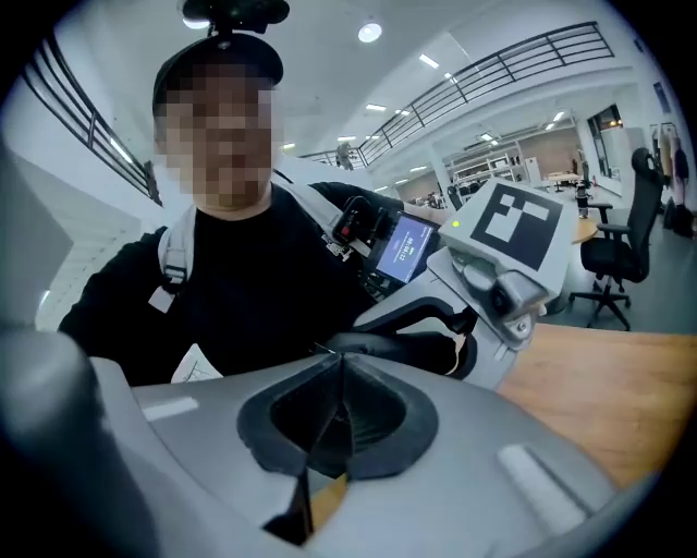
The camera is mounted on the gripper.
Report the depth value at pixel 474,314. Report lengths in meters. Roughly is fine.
About 0.09 meters
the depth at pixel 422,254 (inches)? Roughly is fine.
About 10 inches
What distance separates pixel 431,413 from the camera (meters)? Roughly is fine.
About 0.04 meters
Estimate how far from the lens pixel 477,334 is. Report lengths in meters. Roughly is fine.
About 0.09 meters
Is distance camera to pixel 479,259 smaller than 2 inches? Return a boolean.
False
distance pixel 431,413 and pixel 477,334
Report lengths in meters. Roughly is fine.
About 0.07 meters
